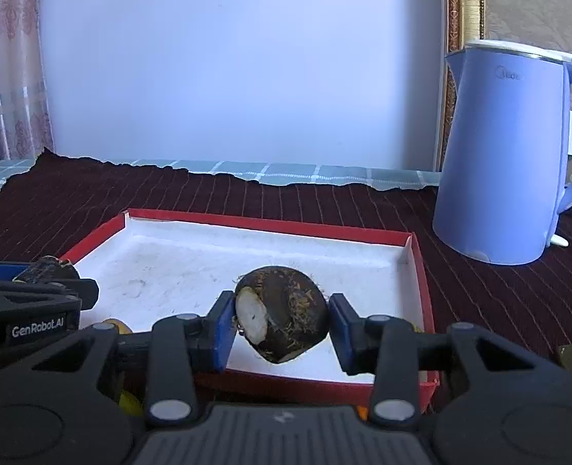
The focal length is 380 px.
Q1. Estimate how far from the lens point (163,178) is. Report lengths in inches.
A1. 23.8 inches.

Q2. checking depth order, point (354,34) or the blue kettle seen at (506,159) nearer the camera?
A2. The blue kettle seen at (506,159).

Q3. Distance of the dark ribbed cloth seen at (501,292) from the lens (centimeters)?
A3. 32.2 centimeters.

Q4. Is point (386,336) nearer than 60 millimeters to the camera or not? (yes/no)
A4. No.

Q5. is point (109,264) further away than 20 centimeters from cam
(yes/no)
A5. Yes.

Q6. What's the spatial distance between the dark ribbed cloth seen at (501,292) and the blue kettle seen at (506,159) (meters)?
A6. 0.133 meters.

